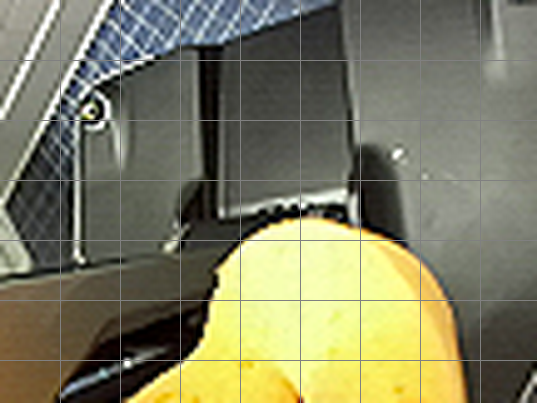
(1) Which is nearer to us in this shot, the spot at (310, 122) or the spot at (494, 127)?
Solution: spot at (494, 127)
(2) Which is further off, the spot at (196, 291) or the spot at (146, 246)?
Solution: spot at (146, 246)
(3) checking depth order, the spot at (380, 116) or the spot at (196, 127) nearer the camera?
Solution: spot at (380, 116)
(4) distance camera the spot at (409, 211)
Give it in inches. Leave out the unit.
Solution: 15.9
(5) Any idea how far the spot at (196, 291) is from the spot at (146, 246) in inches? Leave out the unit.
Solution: 13.1
